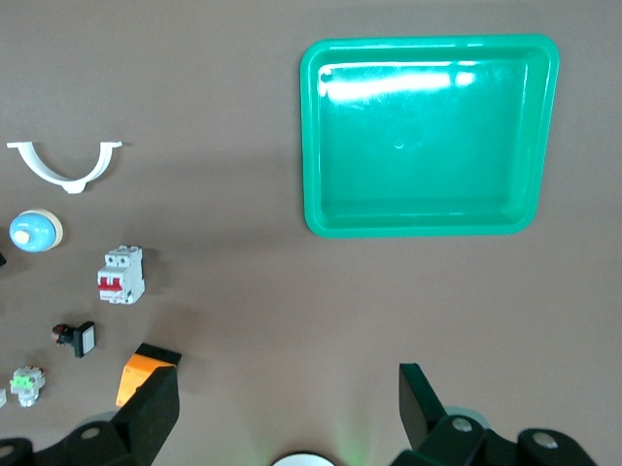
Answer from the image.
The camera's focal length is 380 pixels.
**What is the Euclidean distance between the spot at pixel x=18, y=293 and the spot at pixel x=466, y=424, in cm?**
72.6 cm

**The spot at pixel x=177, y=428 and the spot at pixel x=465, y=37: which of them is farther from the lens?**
the spot at pixel x=177, y=428

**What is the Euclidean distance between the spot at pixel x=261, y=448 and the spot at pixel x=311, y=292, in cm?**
33.4 cm

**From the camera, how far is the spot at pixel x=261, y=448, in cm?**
69.7 cm

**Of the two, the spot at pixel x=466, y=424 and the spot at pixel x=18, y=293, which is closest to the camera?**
the spot at pixel x=466, y=424

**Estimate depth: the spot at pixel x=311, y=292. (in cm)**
60.2 cm

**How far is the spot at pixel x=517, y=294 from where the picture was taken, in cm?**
60.1 cm

